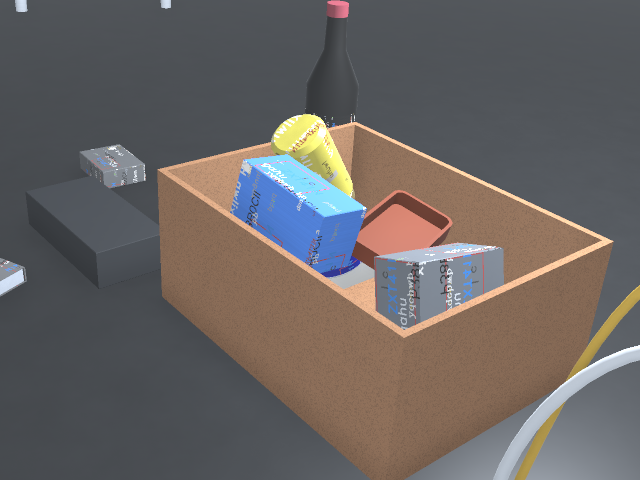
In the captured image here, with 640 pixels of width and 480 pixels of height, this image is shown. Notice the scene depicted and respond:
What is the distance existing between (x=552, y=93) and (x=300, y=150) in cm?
106.2

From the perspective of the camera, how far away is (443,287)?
82.0cm

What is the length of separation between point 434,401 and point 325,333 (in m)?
0.116

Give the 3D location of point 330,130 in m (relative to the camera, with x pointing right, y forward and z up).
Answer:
(0.014, 1.089, 0.142)

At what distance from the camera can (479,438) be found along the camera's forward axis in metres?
0.836

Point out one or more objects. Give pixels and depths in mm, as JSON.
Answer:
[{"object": "tray", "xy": [399, 227], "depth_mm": 956}]

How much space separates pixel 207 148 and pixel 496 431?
79.4 cm

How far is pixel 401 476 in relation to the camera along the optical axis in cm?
77.4

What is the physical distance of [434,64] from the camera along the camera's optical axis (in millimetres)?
1985

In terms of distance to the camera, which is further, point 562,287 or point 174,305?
point 174,305

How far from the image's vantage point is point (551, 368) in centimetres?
88.5

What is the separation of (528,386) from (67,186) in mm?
682

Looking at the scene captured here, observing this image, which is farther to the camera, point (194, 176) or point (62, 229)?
point (62, 229)

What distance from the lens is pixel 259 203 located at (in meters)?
0.883

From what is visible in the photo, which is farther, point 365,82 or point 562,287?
point 365,82

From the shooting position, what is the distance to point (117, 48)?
6.402ft

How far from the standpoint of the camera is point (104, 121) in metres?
1.537

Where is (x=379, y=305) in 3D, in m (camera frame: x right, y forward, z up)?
(0.060, 0.848, -0.066)
